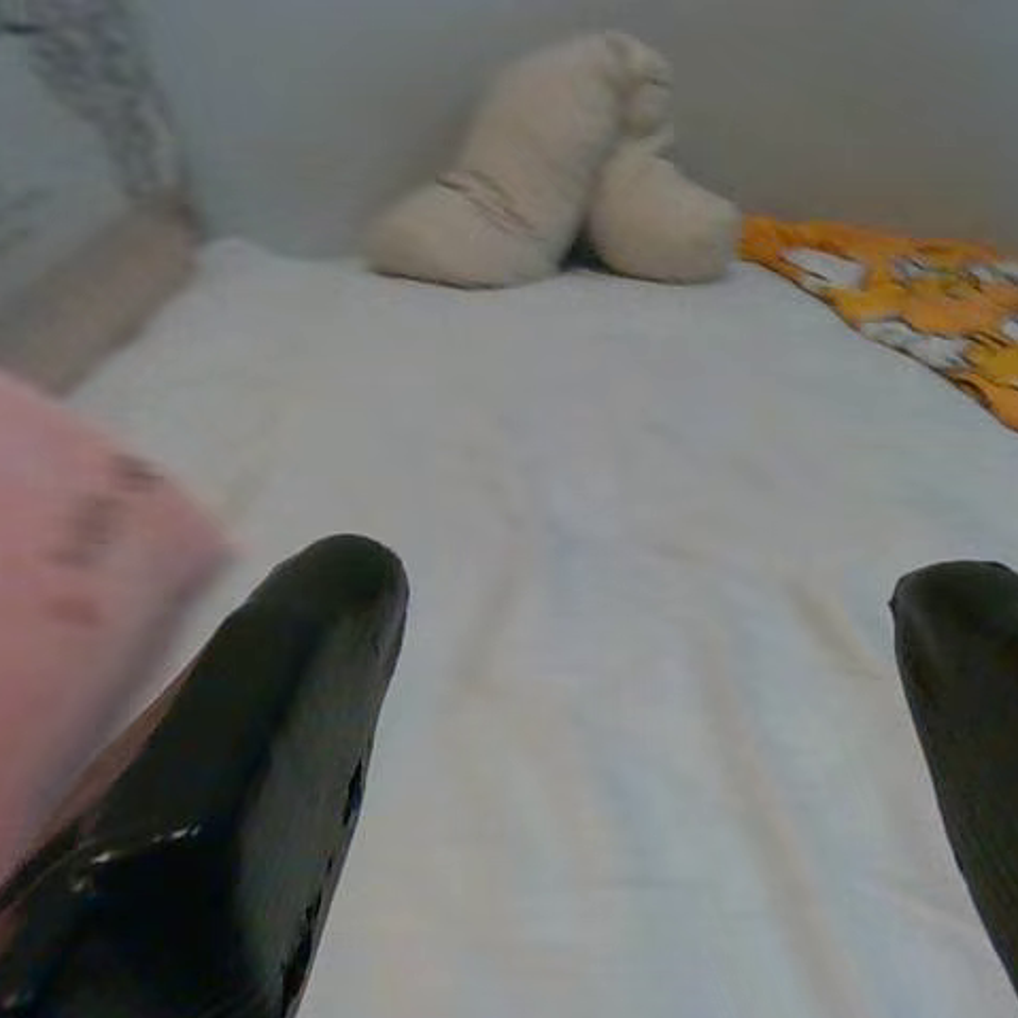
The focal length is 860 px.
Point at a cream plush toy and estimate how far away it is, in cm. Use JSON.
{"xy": [540, 171], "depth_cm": 101.8}
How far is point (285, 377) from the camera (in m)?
0.716
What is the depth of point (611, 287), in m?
1.024
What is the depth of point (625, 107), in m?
1.034
